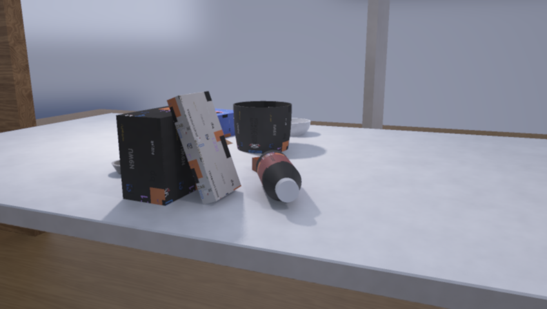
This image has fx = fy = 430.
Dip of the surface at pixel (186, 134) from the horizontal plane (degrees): 90
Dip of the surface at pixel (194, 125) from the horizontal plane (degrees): 70
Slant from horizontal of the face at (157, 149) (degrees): 90
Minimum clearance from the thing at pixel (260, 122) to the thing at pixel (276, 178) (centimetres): 20.4
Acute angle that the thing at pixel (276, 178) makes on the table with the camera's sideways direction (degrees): 81
